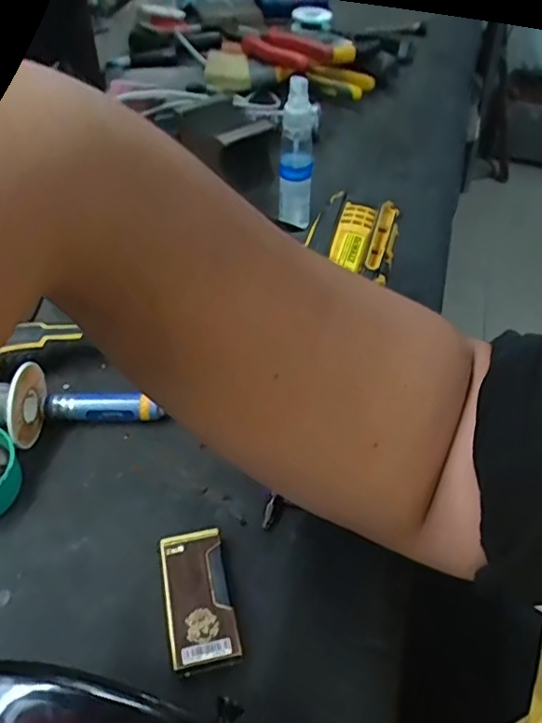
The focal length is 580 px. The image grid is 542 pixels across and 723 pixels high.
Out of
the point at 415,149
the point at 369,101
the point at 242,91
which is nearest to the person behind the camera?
the point at 415,149

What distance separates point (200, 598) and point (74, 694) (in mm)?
76

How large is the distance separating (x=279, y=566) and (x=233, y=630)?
0.048 meters

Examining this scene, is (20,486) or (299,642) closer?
(299,642)

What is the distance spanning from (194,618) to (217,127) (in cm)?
52.3

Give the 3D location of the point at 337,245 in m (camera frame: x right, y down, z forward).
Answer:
(0.045, -0.078, 0.385)

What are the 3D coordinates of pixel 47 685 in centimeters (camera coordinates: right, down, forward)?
(-9.5, 13.8, 24.6)

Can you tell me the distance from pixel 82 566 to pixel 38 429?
10.2 cm

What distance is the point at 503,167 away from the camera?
233.9 cm

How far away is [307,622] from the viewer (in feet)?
1.005

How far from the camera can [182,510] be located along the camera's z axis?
0.350 m

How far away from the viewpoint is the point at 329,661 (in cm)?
29.4

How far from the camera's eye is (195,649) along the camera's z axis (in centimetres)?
28.4

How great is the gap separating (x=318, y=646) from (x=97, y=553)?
0.438 feet

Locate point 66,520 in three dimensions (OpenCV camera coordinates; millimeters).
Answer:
(-123, 95, 346)

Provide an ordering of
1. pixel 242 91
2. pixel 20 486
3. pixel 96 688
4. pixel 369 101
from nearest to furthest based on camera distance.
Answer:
pixel 96 688, pixel 20 486, pixel 242 91, pixel 369 101

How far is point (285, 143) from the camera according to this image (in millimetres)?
499

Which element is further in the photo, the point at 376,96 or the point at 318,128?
the point at 376,96

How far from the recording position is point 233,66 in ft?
2.422

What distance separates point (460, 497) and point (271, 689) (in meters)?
0.134

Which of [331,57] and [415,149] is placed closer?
[415,149]

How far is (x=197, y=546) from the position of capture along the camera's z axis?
321mm

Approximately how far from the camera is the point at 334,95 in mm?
755
